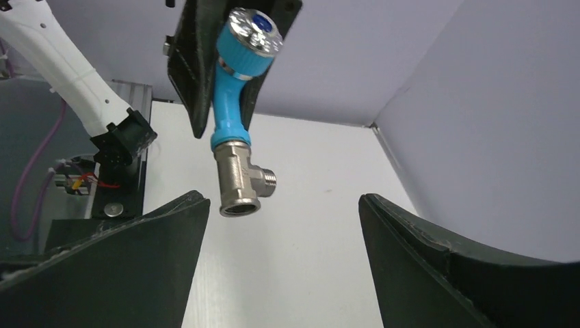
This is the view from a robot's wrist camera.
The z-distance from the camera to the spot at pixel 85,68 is 436 mm.
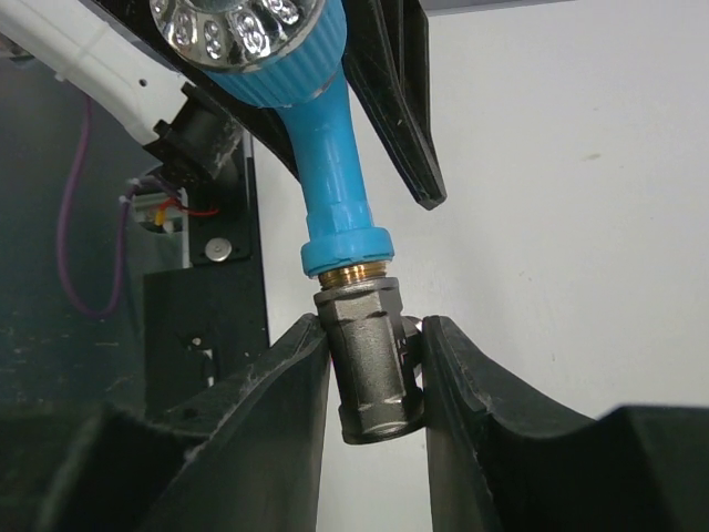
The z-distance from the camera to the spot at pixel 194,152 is 457 mm.
